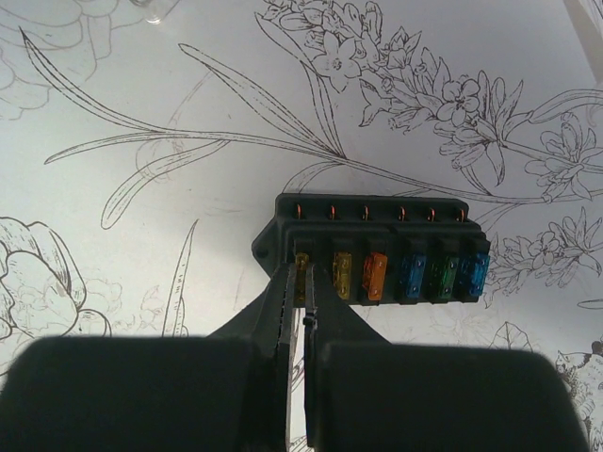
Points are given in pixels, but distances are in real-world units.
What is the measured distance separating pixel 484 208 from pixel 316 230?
10.0 cm

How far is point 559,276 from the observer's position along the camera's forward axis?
0.215 metres

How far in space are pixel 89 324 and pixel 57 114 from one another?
0.094 meters

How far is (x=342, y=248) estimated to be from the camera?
0.149m

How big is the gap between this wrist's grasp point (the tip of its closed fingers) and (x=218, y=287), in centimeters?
4.8

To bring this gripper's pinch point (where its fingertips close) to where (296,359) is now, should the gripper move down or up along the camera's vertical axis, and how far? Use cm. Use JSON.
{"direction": "down", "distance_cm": 5.2}

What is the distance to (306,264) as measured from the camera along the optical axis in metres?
0.146

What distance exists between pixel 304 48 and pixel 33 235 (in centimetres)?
14.0

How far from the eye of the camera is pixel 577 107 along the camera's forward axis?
0.607 feet

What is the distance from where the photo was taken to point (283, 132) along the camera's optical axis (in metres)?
0.163

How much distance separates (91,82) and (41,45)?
20 mm

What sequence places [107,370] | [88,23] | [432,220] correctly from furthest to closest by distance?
1. [432,220]
2. [88,23]
3. [107,370]

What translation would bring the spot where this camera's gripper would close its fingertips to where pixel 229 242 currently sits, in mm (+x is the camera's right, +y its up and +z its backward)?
(-29, 11, -24)

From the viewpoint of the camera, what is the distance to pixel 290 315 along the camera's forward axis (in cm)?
9.4

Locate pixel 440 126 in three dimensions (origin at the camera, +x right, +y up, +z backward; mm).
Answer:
(65, 48, -175)

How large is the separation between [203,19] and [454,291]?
0.509 feet

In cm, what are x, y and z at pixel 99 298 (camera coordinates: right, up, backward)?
(-9.5, -3.2, -16.9)

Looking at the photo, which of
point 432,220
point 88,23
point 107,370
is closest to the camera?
point 107,370

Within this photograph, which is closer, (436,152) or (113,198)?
(113,198)

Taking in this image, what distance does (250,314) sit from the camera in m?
0.092

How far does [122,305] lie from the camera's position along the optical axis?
172mm

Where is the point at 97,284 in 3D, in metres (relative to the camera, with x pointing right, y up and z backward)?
(-0.094, -0.026, -0.167)

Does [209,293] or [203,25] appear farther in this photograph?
[209,293]

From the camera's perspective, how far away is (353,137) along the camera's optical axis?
0.554 feet

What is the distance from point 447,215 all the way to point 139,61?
148 millimetres

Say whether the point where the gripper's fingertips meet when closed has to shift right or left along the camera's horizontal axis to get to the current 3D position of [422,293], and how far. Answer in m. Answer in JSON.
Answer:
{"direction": "right", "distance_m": 0.057}
